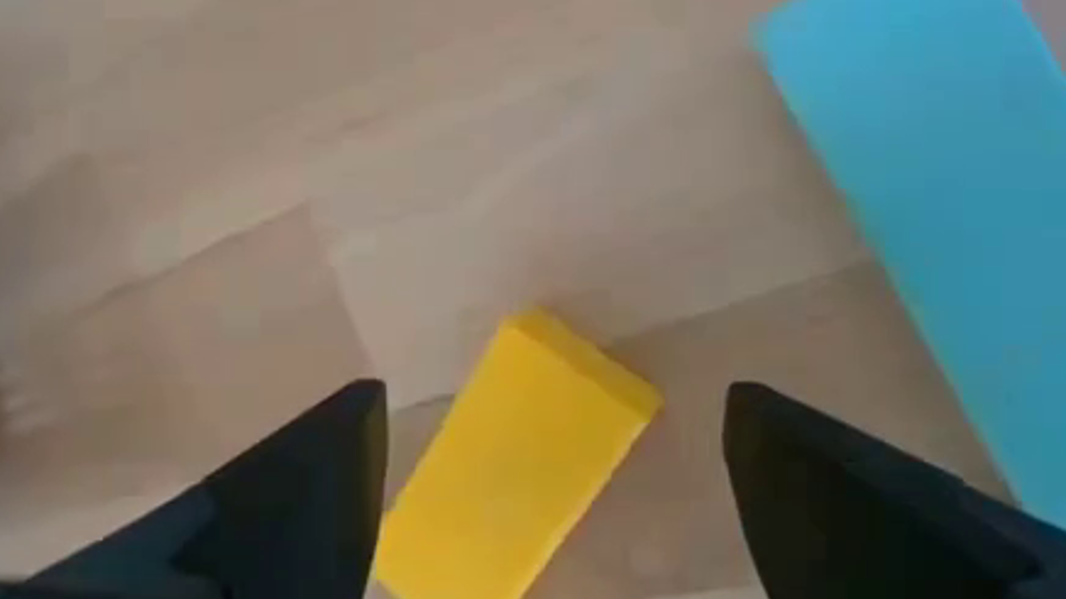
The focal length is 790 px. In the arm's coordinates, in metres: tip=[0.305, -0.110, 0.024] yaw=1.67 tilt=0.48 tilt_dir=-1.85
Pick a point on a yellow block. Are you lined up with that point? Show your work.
Yellow block: at (512, 477)
Spot straight below the gripper: (642, 336)
Error right in the image: about -0.016 m
Error up in the image: about -0.022 m
Image right, in the arm's axes = (cos(yaw), sin(yaw)) = (cos(1.67), sin(1.67)) = (-0.099, 0.995)
Image up, in the arm's axes = (-sin(yaw), cos(yaw)) = (-0.995, -0.099)
Move = error right * image right + error up * image up = -0.016 * (-0.099, 0.995) + (-0.022) * (-0.995, -0.099) = (0.023, -0.014) m
Goal = tip + move = (0.305, -0.110) + (0.023, -0.014) = (0.328, -0.124) m
Length of the move = sqrt(0.023^2 + (-0.014)^2) = 0.027 m
Lined up (within 0.02 m)? 0.027 >= 0.02, so no
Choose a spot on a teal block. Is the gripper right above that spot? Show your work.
Teal block: at (991, 238)
Spot straight below the gripper: (642, 336)
Error right in the image: about 0.051 m
Error up in the image: about 0.023 m
Image right, in the arm's axes = (cos(yaw), sin(yaw)) = (cos(1.67), sin(1.67)) = (-0.099, 0.995)
Image up, in the arm's axes = (-sin(yaw), cos(yaw)) = (-0.995, -0.099)
Move = error right * image right + error up * image up = 0.051 * (-0.099, 0.995) + 0.023 * (-0.995, -0.099) = (-0.028, 0.048) m
Goal = tip + move = (0.305, -0.110) + (-0.028, 0.048) = (0.277, -0.062) m
Length of the move = sqrt((-0.028)^2 + 0.048^2) = 0.056 m
Lined up (within 0.02 m)? 0.056 >= 0.02, so no
